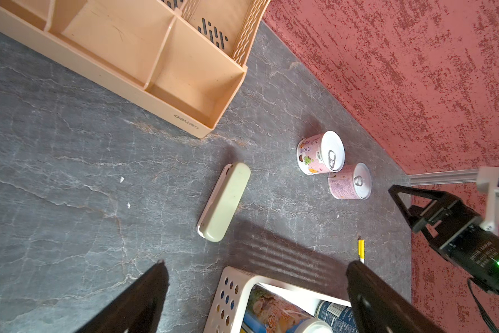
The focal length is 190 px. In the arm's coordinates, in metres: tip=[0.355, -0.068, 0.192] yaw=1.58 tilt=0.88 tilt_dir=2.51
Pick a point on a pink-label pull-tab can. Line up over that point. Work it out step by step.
Pink-label pull-tab can: pixel (343, 185)
Going straight down, the gripper lands at: (174, 231)
Gap right in the image: about 0.333 m
Gap up in the image: about 0.071 m
Image right, in the arm's axes = (cos(yaw), sin(yaw)) = (cos(1.58), sin(1.58)) = (-0.009, 1.000)
Image up, in the arm's axes = (-sin(yaw), cos(yaw)) = (-1.000, -0.009)
Move = gap right * image right + gap up * image up = 0.333 * (-0.009, 1.000) + 0.071 * (-1.000, -0.009) = (-0.074, 0.332) m
Goal = tip + move = (0.355, -0.068) + (-0.074, 0.332) = (0.281, 0.264) m
Distance to move = sqrt((-0.074)^2 + 0.332^2) = 0.340 m
Lined up to begin with (within 0.02 m)? 0.340 >= 0.02, so no
